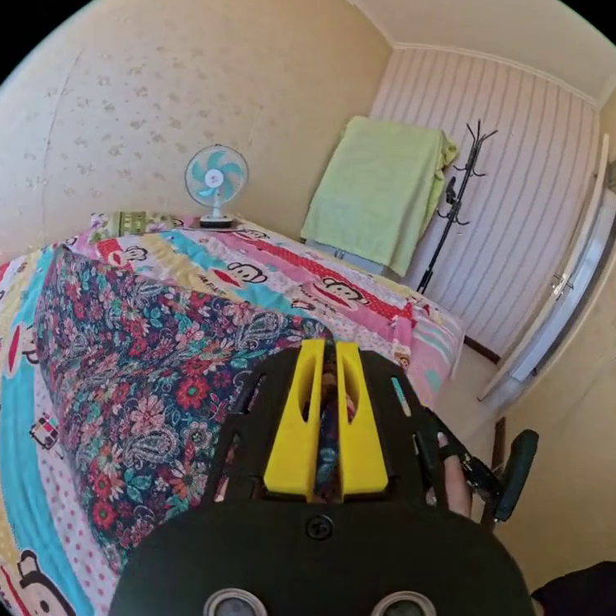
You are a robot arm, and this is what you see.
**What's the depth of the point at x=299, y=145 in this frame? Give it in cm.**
176.2

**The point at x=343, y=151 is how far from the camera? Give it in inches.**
75.6

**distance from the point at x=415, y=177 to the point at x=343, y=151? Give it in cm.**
72.3

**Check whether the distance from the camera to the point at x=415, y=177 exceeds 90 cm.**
Yes.

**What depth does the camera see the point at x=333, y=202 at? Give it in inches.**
80.8

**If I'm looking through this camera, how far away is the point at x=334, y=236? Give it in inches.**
84.4

